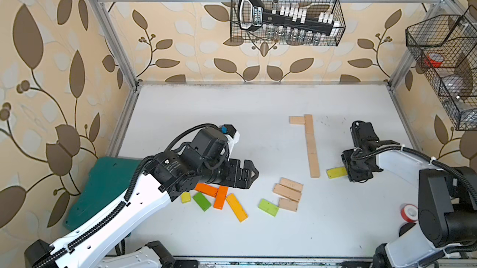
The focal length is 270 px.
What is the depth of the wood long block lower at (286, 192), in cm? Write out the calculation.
Endpoints: (273, 187), (300, 196)
Actual span ≈ 9.2 cm
Apparent span = √((300 − 273)² + (196 − 187)²) = 28 px
Distance from the camera = focal length × actual span / apparent span = 270 × 9.2 / 28 = 88.7 cm
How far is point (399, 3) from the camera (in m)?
0.967
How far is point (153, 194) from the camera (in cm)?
46.8
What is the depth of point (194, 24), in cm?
103.3
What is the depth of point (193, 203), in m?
0.887
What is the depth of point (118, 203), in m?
0.458
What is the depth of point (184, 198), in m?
0.886
